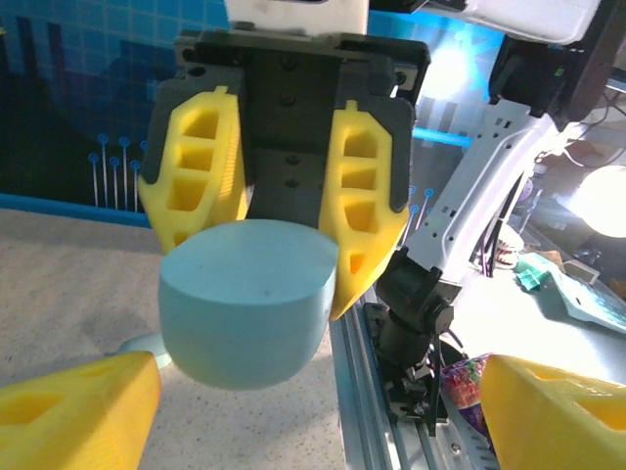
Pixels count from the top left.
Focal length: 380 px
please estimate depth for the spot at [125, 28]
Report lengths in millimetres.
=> 591mm
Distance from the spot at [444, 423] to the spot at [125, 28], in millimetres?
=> 712mm
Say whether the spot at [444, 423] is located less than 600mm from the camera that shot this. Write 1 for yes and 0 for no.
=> 1
